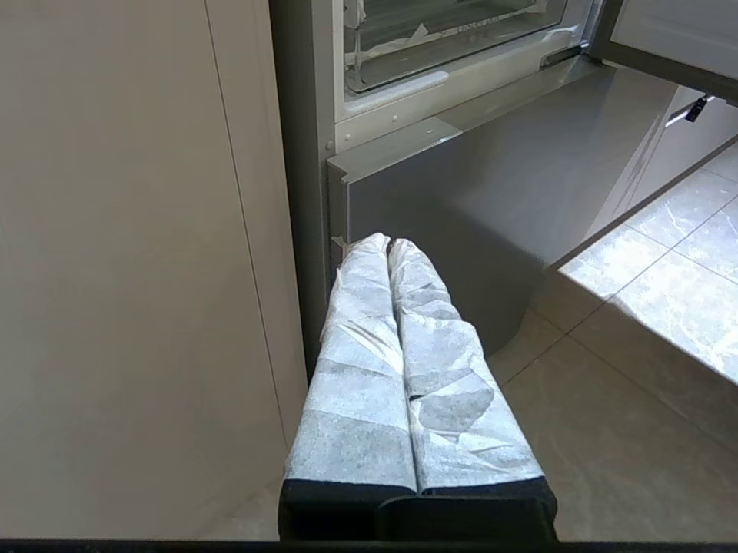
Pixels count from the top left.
- Given the spot at pixel column 731, row 370 and the spot at pixel column 358, row 61, return the one farther from the camera.
- The spot at pixel column 731, row 370 is deeper.
- depth from camera for the spot at pixel column 662, row 420
- I'd say 50.0 inches.
- How far into the scene is the spot at pixel column 125, row 474, counting from the camera?
- It's roughly 30.0 inches from the lens.
- Estimate the camera's range to the spot at pixel column 536, row 231.
- 42.6 inches.
- The spot at pixel column 731, row 370 to the spot at pixel column 306, row 113, how far?
- Roughly 54.8 inches.
- What is the direct line distance between the spot at pixel column 536, row 231 and the spot at pixel column 662, row 420?
- They're about 24.1 inches apart.
- How far away does the spot at pixel column 306, row 113 sit from the point where this was shot?
- Its depth is about 23.4 inches.
